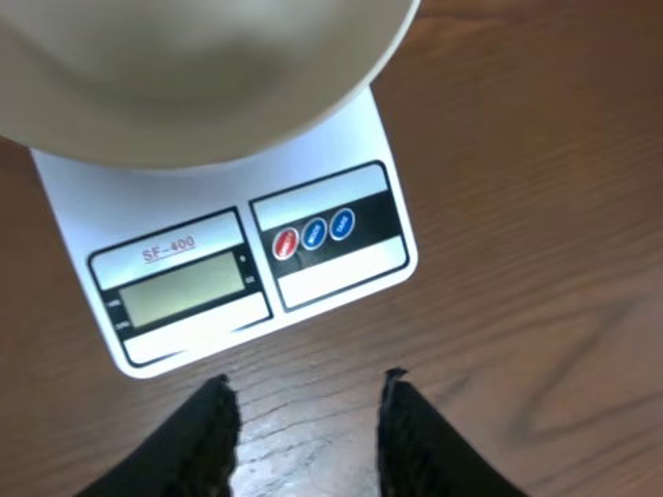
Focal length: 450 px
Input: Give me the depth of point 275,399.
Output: Roughly 0.225 m.
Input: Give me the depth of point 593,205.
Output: Roughly 0.271 m.
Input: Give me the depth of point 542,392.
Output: Roughly 0.263 m.
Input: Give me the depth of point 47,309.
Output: Roughly 0.199 m.
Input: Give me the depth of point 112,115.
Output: Roughly 0.152 m.
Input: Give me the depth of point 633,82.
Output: Roughly 0.278 m.
